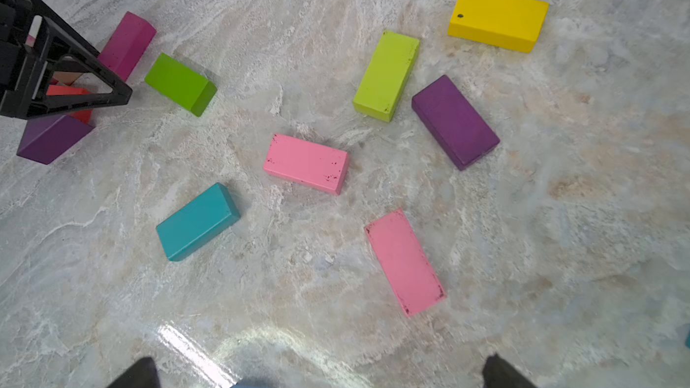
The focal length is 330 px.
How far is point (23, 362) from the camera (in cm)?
27.5
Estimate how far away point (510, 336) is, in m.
0.207
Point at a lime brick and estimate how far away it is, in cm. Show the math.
Pixel: (386, 73)
Endpoints: (369, 116), (402, 35)
Size in the image = √((402 - 369)² + (116 - 35)²) = 87 px
Actual size ≈ 6.4 cm
Distance = focal length · actual size / size in the image = 330 · 6.4 / 87 = 24.3 cm
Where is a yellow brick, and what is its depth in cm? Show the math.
Pixel: (498, 17)
Endpoints: (454, 9), (541, 29)
Size in the image = √((541 - 454)² + (29 - 9)²) = 89 px
Actual size ≈ 6.1 cm
Distance = focal length · actual size / size in the image = 330 · 6.1 / 89 = 22.6 cm
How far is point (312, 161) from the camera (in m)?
0.246
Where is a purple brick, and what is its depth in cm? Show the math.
Pixel: (454, 127)
Endpoints: (427, 86), (481, 157)
Size in the image = √((481 - 427)² + (157 - 86)²) = 89 px
Actual size ≈ 6.1 cm
Distance = focal length · actual size / size in the image = 330 · 6.1 / 89 = 22.6 cm
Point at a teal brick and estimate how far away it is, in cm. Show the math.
Pixel: (197, 222)
Endpoints: (162, 247), (232, 197)
Size in the image = √((232 - 162)² + (247 - 197)²) = 86 px
Actual size ≈ 6.4 cm
Distance = focal length · actual size / size in the image = 330 · 6.4 / 86 = 24.6 cm
